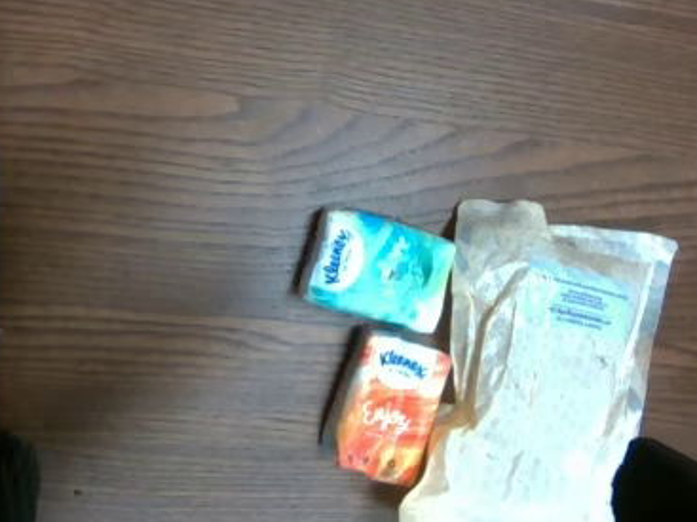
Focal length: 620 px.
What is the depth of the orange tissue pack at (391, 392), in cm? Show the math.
Real span: about 7.5 cm
Endpoints: (365, 471), (409, 340)
Span in the image = sqrt((409 - 365)^2 + (471 - 340)^2) = 138 px
Distance = focal length * real span / span in the image = 620 * 7.5 / 138 = 33.7 cm
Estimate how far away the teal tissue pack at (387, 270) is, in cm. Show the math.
Real span: about 7.6 cm
Endpoints: (309, 250), (445, 285)
Span in the image = sqrt((445 - 309)^2 + (285 - 250)^2) = 140 px
Distance = focal length * real span / span in the image = 620 * 7.6 / 140 = 33.7 cm
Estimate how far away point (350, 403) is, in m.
0.329
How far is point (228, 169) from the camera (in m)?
0.340
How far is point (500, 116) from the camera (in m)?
0.373
